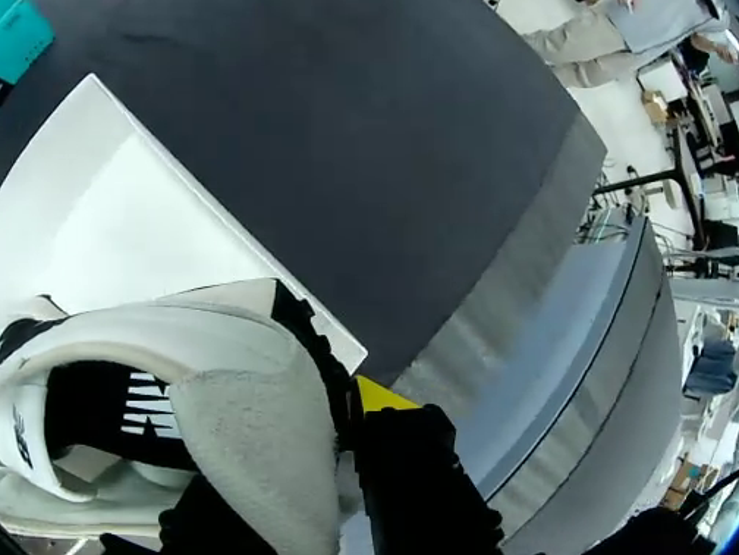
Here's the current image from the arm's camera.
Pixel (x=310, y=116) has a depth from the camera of 35 centimeters.
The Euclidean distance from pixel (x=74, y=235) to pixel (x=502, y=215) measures 61 centimeters.
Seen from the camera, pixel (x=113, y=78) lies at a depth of 27 centimeters.
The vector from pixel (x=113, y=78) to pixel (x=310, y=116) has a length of 32 centimeters.
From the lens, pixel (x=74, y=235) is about 27 centimeters away.
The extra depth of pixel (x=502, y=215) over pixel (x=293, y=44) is 9 centimeters.
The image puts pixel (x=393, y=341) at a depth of 39 centimeters.
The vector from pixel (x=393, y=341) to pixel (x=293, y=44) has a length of 43 centimeters.
